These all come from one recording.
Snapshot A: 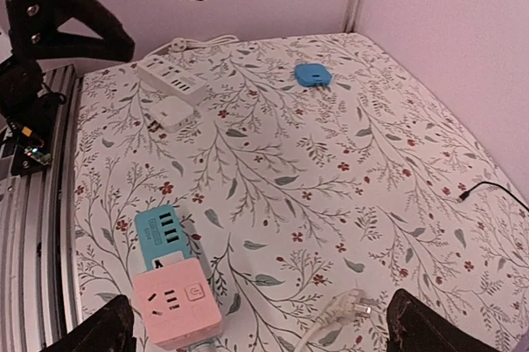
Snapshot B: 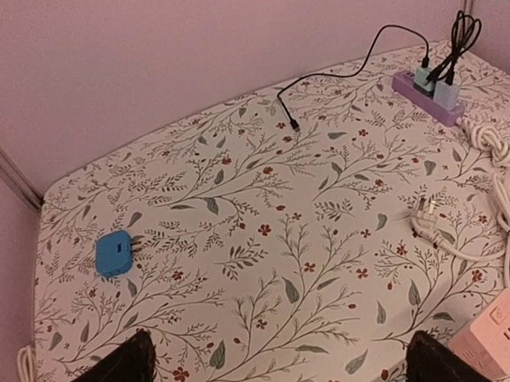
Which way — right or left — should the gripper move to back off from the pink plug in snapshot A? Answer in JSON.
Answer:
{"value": "right"}
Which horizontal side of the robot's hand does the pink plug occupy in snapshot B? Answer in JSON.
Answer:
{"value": "right"}
